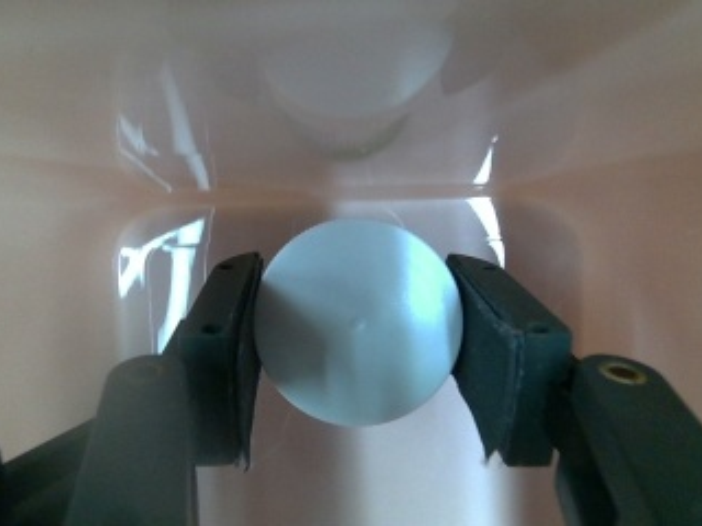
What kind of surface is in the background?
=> It is a shiny, smooth, pinkish-beige surface that looks like the inside of a bin or tray.
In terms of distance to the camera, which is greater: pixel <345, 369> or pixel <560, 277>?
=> pixel <560, 277>
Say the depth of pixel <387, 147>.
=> 151 mm
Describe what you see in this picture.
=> Two dark gripper fingers hold a smooth, pale, round object above a glossy pinkish-beige surface with bright reflections.
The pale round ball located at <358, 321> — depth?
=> 81 mm
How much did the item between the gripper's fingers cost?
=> I can't tell its price from the photo.
